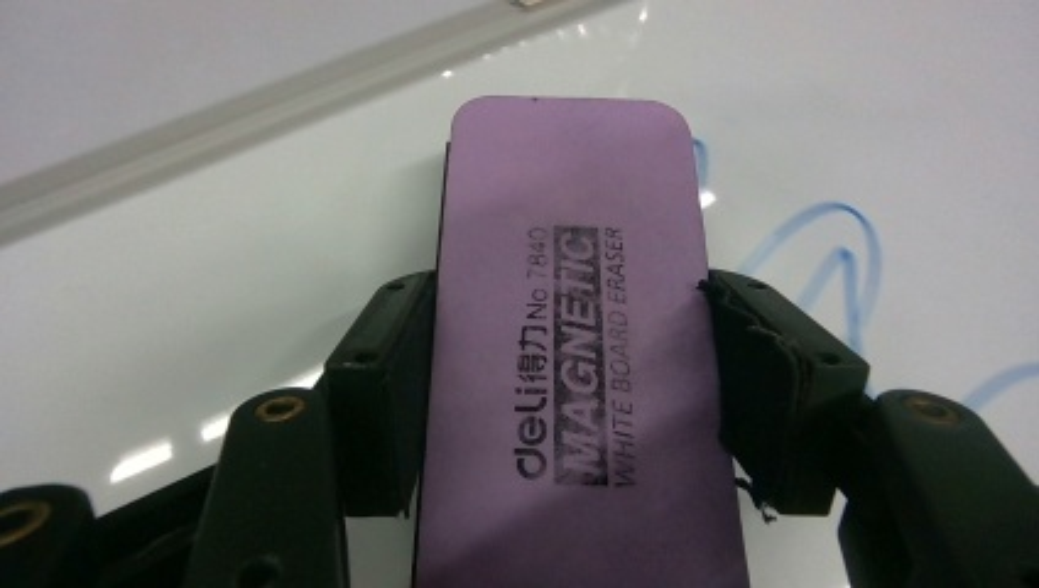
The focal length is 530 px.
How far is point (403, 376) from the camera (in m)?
0.07
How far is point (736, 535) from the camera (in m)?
0.07
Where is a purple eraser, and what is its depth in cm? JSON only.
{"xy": [579, 491], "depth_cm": 7.6}
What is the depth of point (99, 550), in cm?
5.5
